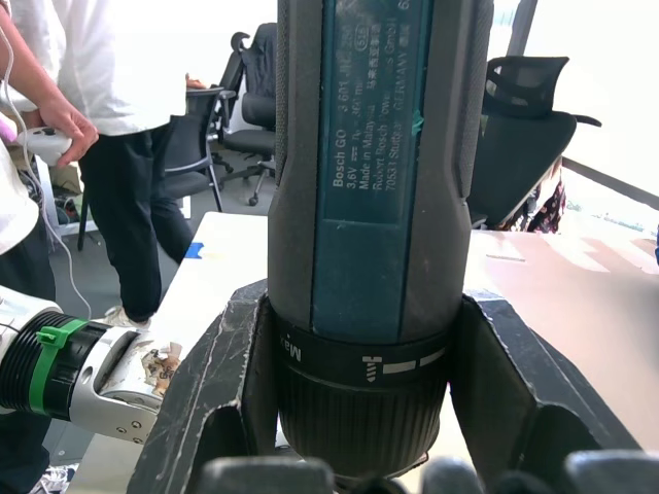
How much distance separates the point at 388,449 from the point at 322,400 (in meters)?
0.018

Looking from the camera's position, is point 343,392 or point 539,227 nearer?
point 343,392

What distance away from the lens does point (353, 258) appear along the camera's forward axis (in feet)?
0.216

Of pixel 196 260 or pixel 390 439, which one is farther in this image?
pixel 196 260

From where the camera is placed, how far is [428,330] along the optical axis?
7.1 centimetres

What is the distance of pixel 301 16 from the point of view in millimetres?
61

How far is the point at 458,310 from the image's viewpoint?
7.6cm

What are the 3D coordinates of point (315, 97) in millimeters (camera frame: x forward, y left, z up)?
(62, 3, 23)

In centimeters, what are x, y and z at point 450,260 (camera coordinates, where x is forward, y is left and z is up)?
(6.9, -2.0, -0.3)

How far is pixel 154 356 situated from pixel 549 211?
1.339 m

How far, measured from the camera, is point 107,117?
92.8cm

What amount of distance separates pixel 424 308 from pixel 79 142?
77.4cm

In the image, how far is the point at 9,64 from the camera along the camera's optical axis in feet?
1.978

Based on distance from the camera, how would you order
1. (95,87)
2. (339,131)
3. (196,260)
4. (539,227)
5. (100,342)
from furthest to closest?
(539,227) → (95,87) → (196,260) → (100,342) → (339,131)

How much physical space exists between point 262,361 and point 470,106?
53 mm

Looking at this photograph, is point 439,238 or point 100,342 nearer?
point 439,238

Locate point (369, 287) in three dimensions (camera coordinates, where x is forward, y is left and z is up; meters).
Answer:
(0.066, -0.006, -0.007)

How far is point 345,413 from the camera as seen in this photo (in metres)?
0.075

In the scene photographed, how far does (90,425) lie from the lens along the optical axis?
213 mm

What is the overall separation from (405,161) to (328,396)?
0.044 metres

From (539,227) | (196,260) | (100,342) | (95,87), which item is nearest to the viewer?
(100,342)

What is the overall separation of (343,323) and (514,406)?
0.095 ft

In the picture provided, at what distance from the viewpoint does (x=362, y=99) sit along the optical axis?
0.061m
